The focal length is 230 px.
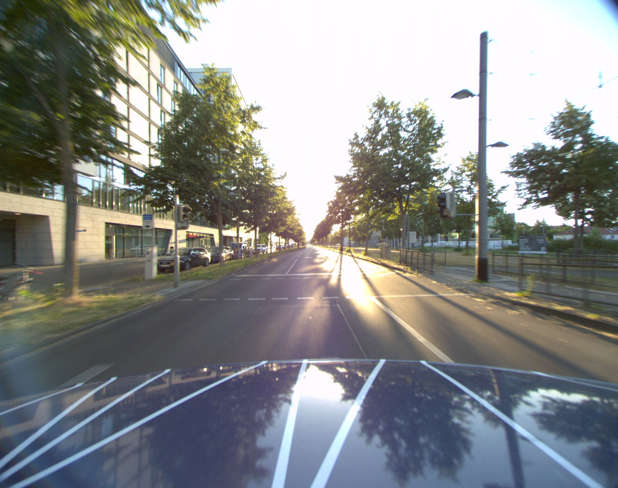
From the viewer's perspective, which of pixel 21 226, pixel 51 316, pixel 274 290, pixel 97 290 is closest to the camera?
pixel 51 316

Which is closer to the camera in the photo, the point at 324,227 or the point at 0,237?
the point at 0,237

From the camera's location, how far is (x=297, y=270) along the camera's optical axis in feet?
48.9

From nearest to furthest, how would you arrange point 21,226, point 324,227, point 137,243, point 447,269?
point 447,269 → point 21,226 → point 137,243 → point 324,227

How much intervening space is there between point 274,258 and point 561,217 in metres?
30.8

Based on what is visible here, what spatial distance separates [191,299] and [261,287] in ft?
8.77

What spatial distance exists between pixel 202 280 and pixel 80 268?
39.8 ft

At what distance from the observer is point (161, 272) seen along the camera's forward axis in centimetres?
1318

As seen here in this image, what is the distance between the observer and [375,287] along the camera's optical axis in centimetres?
868

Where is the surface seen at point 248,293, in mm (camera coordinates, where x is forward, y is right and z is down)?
(7951, -2122, 1736)

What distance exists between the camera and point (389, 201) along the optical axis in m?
17.1

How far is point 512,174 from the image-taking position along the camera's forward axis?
16.9 meters

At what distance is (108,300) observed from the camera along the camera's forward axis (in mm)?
6855

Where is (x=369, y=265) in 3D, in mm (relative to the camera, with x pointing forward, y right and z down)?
(16142, 4250, 1530)

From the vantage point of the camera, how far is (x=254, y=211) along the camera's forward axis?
22.0 metres

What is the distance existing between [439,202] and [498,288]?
3536 millimetres

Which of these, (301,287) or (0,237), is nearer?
(301,287)

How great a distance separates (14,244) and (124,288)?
1514 cm

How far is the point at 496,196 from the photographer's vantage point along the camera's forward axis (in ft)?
74.2

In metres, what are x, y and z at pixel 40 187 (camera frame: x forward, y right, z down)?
(7.20, -8.60, -1.79)

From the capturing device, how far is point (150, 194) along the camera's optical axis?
522 inches

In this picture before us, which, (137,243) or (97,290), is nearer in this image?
(97,290)

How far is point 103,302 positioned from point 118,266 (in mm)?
13406
